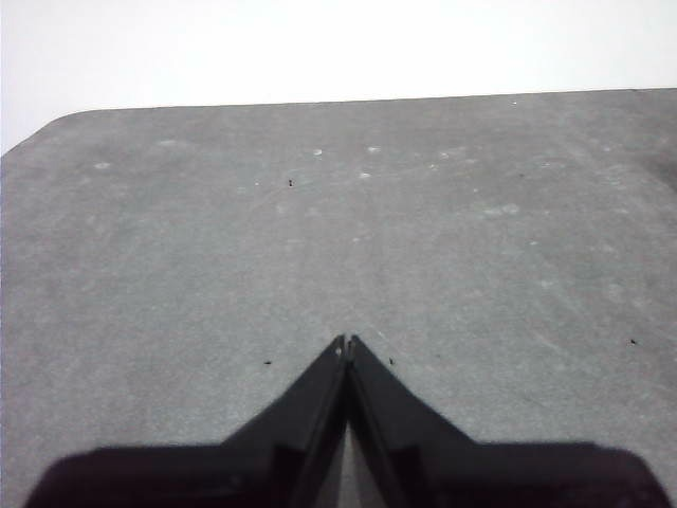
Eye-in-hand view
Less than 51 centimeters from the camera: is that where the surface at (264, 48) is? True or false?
False
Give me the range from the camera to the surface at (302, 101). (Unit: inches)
Around 27.9 inches
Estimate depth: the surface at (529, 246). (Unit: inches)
Around 14.9 inches
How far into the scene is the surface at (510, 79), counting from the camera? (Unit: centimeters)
Around 70.1 centimeters
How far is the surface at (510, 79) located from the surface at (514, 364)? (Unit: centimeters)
Around 54.8 centimeters
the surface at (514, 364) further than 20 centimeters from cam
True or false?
True
